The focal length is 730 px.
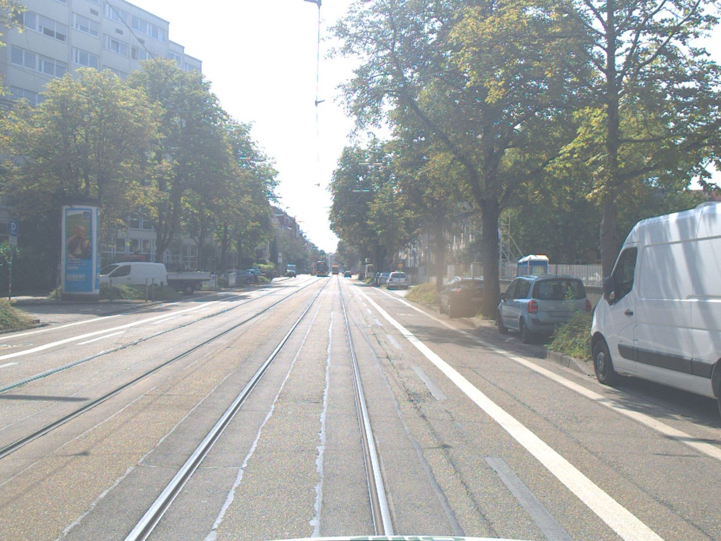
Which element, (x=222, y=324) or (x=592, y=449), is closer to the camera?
(x=592, y=449)

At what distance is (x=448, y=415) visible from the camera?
8.04 meters

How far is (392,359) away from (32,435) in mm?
7162

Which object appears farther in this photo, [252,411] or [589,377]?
[589,377]

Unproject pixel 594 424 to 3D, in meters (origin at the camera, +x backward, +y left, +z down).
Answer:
(-7.78, -2.50, 1.58)

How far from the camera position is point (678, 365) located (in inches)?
347

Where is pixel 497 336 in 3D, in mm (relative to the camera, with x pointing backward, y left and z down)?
(-19535, -3686, 1698)

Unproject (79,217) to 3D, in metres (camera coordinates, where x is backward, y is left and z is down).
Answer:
(-30.75, 11.81, -2.13)

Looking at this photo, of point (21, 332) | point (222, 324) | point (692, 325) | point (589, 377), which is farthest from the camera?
point (222, 324)

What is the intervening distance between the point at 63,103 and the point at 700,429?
30740 mm

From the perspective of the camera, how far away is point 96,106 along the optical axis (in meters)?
33.1

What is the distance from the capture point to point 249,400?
346 inches

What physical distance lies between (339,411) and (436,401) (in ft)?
4.84

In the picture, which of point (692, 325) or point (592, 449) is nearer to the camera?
point (592, 449)

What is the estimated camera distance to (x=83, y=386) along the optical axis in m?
9.59

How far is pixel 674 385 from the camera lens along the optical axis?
30.3 ft

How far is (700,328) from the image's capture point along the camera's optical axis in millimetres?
8426

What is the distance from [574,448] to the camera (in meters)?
6.65

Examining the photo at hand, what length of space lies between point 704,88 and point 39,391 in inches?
436

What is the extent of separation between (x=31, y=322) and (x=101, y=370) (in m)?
9.83

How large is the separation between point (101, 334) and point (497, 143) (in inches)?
499

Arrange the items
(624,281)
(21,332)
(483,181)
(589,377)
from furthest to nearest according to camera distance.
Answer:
1. (483,181)
2. (21,332)
3. (589,377)
4. (624,281)

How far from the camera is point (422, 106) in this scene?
2554 cm
